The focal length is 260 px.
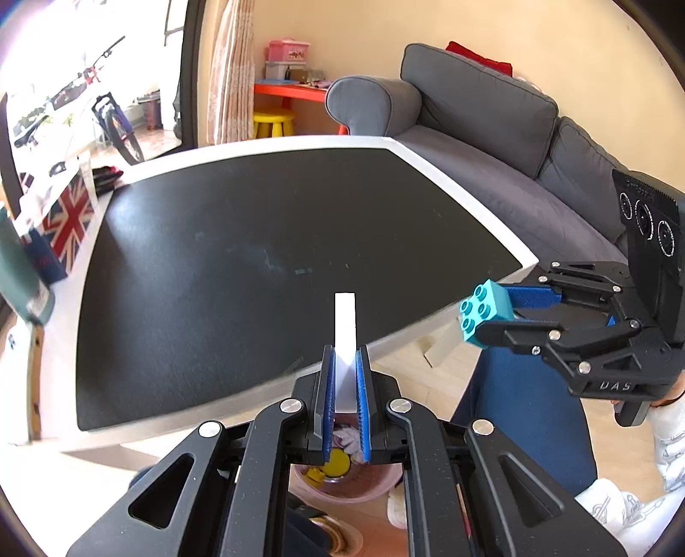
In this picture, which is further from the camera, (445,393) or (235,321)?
(445,393)

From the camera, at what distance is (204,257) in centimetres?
27.0

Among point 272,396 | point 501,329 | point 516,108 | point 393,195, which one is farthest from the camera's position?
point 516,108

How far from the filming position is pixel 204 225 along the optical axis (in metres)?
0.304

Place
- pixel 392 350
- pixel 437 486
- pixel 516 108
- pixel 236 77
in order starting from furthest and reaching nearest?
pixel 236 77 > pixel 516 108 > pixel 392 350 > pixel 437 486

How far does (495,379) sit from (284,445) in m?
0.293

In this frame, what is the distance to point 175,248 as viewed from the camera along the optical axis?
0.270m

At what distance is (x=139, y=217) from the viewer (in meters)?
0.293

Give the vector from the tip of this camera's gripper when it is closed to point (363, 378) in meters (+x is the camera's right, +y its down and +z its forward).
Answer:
(0.007, -0.002, -0.036)

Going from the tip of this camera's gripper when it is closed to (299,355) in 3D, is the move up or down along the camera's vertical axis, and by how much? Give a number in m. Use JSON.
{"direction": "down", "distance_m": 0.021}

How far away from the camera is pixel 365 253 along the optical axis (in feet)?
1.052

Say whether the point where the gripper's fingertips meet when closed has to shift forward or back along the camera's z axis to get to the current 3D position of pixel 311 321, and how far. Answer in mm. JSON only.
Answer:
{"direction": "forward", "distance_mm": 115}

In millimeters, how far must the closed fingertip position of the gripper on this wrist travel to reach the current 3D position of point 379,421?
56

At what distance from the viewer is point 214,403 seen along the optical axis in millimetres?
179

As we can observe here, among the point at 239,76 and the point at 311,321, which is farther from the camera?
the point at 239,76

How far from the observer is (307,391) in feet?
0.295

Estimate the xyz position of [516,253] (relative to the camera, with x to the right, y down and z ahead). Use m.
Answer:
(0.315, -0.070, 0.411)

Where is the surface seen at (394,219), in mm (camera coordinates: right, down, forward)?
(73, -108, 385)

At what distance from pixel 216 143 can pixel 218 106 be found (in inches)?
8.80

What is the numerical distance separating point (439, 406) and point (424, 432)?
2.322 ft

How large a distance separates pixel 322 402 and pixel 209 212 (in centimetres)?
33.6

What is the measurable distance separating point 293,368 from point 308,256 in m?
0.136

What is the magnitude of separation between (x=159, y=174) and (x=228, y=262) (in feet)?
1.035

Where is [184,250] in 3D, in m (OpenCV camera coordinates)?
(-0.194, -0.049, 0.271)

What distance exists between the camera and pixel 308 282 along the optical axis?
275 mm

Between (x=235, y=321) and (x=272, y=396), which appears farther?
(x=235, y=321)

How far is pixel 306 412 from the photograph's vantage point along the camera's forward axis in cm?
7.9
